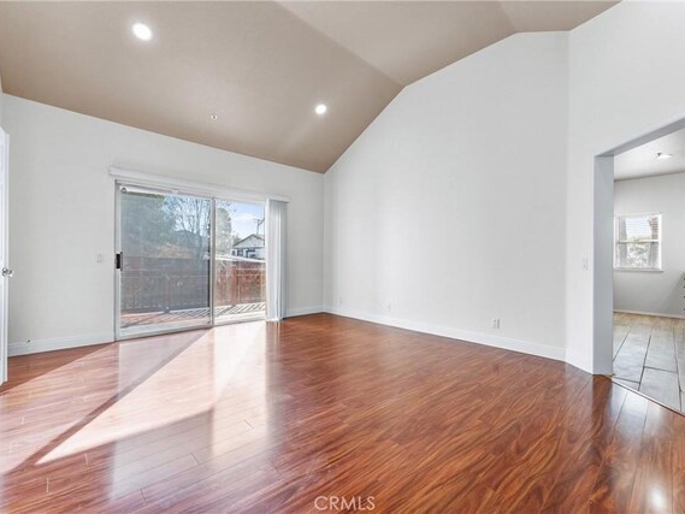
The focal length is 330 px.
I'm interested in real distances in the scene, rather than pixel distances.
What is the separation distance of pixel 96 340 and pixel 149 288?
874mm

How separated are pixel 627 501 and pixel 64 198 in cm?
563

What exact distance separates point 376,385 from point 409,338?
1.77 meters

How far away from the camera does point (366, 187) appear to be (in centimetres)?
600

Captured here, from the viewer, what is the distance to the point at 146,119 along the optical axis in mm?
4413

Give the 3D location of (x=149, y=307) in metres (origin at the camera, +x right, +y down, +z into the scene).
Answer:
(-2.76, 0.73, 4.76)

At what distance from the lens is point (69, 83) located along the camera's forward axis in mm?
3730

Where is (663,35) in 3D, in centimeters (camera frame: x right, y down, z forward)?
(247, -170, 244)

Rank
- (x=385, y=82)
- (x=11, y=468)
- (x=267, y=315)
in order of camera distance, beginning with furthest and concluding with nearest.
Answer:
(x=267, y=315)
(x=385, y=82)
(x=11, y=468)

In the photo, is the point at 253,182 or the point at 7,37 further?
the point at 253,182

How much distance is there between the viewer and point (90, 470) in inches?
70.1

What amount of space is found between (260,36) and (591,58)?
11.4ft

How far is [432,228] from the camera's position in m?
4.83

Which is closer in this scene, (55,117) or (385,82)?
(55,117)

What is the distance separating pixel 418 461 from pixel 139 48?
460 cm

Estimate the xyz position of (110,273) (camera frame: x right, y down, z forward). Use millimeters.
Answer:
(-3018, 220, 4339)

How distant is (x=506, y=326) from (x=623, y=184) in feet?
17.5

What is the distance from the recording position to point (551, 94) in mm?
3623

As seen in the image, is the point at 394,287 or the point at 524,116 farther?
the point at 394,287

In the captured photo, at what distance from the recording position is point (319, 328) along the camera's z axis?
5313 mm

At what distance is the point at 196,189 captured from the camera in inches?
198

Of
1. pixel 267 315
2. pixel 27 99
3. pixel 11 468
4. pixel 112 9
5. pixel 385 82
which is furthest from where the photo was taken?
pixel 267 315

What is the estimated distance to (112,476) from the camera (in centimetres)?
173
